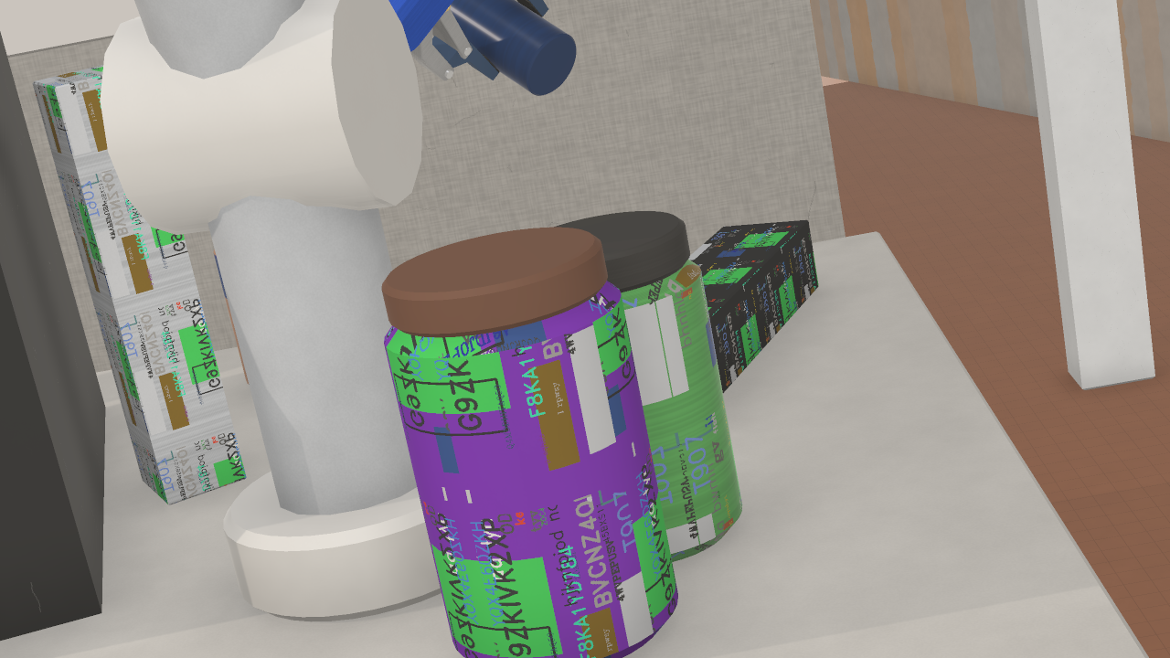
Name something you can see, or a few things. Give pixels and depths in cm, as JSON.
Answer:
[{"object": "cylinder", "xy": [517, 42], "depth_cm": 93.9}, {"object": "box", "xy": [141, 305], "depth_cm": 81.1}]

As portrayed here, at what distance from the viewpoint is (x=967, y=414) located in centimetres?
75.5

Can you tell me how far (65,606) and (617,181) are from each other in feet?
2.38

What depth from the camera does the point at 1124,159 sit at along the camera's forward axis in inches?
100.30

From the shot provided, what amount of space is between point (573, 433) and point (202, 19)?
0.20m

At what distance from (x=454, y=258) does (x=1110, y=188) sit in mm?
2114

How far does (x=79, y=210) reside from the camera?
0.81m

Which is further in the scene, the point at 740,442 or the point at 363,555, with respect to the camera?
the point at 740,442

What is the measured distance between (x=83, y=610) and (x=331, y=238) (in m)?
0.19

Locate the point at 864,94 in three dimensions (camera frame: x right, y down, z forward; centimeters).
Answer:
(78.6, -66.0, 511.3)

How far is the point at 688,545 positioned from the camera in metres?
0.66

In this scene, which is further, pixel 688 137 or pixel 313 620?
pixel 688 137

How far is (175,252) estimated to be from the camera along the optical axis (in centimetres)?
81.4

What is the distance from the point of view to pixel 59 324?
86.2cm

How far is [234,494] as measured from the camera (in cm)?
83.1

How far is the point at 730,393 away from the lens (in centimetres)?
83.6

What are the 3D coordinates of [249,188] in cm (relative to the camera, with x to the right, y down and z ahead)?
(-11.9, -5.0, 64.5)

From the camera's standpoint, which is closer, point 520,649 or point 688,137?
point 520,649
